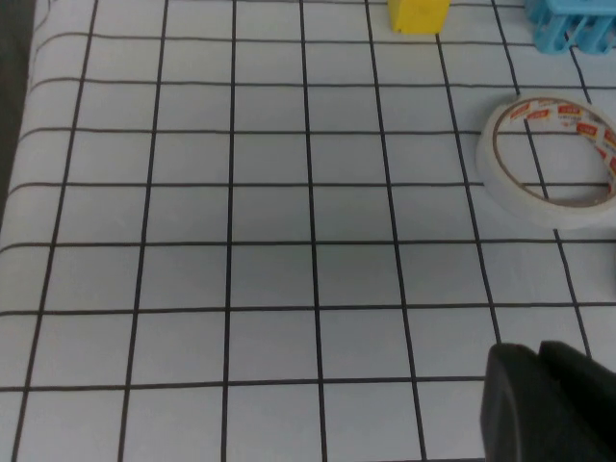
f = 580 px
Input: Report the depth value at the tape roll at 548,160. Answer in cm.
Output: 38.7cm
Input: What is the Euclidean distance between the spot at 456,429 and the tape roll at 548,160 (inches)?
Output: 7.5in
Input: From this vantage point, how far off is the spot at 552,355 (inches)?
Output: 4.2in
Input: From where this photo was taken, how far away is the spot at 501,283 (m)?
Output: 0.340m
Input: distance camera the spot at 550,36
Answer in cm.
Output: 41.9cm
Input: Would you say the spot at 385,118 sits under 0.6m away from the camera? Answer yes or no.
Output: yes
